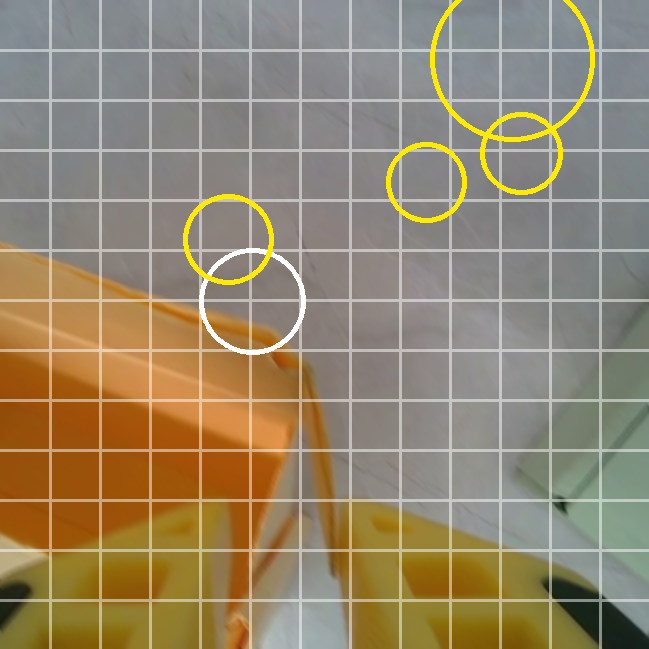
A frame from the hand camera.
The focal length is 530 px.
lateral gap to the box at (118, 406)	Left 5.5 centimeters.
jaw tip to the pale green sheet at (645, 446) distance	12.0 centimeters.
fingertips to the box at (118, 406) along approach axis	8.3 centimeters.
